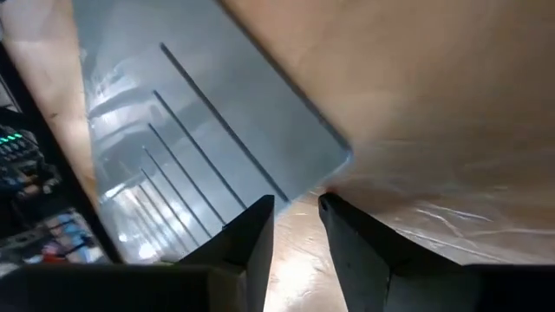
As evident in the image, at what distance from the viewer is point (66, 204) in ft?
1.006

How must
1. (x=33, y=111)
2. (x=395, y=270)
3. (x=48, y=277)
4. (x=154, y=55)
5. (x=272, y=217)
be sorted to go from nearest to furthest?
(x=48, y=277)
(x=395, y=270)
(x=272, y=217)
(x=154, y=55)
(x=33, y=111)

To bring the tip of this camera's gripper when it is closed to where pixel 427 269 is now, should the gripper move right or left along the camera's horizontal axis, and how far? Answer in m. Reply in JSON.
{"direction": "right", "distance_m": 0.020}

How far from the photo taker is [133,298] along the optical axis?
0.036m

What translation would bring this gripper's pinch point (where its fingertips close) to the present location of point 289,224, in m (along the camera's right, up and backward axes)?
(-0.006, -0.010, -0.011)

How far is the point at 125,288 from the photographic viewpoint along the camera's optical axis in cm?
3.5

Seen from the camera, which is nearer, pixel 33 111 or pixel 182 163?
pixel 182 163

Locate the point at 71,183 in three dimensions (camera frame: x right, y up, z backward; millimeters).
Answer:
(-231, -28, -309)

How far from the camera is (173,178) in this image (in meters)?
0.173

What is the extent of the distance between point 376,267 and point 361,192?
0.026m

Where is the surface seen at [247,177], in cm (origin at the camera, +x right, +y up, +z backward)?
(-1.4, -0.9, -12.7)

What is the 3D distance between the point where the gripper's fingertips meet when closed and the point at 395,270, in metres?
0.049

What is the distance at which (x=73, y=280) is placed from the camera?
0.114ft

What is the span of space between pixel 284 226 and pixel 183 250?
0.116 m

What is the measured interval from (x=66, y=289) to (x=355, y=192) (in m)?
0.079

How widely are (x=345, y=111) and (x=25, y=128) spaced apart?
35.4cm

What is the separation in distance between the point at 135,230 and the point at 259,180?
18.9 centimetres

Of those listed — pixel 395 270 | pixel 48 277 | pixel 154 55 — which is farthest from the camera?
pixel 154 55

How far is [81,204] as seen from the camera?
311 mm

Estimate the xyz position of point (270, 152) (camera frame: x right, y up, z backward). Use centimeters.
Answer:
(-0.3, 0.2, -11.3)

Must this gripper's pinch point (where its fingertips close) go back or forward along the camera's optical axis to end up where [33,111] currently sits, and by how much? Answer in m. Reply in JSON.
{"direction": "forward", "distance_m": 0.188}

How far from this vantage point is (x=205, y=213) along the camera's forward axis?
16.3 centimetres

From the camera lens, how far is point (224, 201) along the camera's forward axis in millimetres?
146

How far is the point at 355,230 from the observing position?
0.268 feet

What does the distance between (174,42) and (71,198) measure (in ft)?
0.912

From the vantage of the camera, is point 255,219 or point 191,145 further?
point 191,145

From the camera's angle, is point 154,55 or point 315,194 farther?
point 154,55
